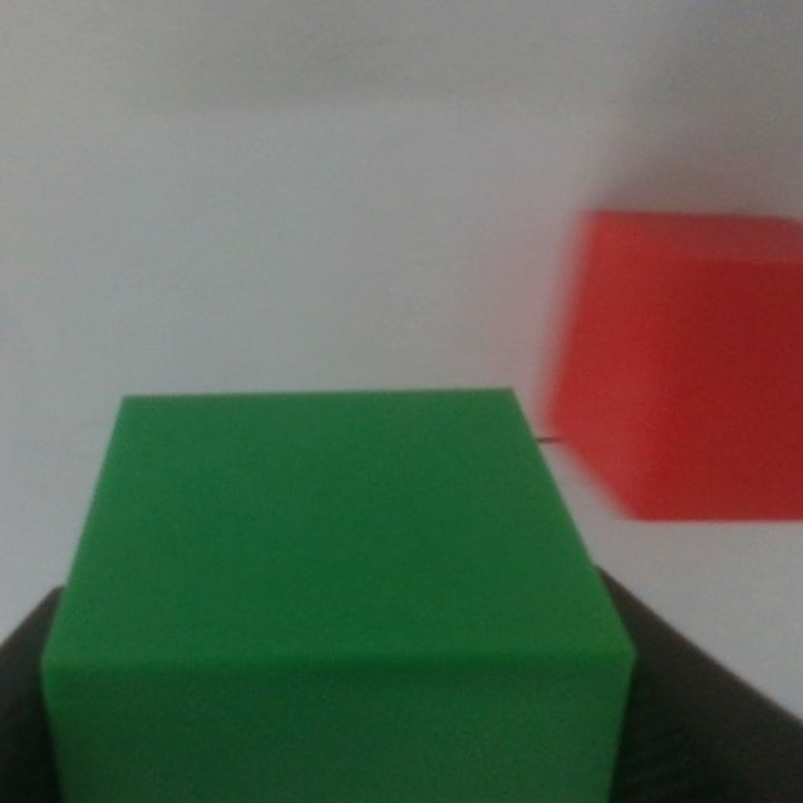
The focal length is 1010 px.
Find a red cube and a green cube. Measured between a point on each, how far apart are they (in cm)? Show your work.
Red cube: at (739, 364), depth ≈ 17.1 cm
Green cube: at (337, 583), depth ≈ 10.2 cm
Offset across the image ≈ 7.4 cm
Depth offset = 17.1 - 10.2 = 6.9 cm
Distance = sqrt(offset across the image^2 + depth offset^2) = sqrt(7.4^2 + 6.9^2) = 10.1 cm
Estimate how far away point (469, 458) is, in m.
0.130
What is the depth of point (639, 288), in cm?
18.4
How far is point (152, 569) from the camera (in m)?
0.105
